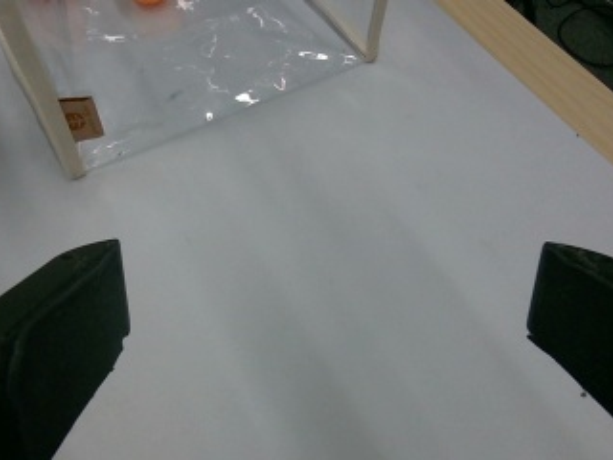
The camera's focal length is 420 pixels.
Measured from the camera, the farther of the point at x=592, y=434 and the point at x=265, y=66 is the point at x=265, y=66.
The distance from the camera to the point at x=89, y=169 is 27.1 cm.
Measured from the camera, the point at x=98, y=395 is 21.3 cm away.
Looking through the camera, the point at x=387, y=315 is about 24.9 cm away.
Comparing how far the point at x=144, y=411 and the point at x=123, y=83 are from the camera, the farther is the point at x=123, y=83.
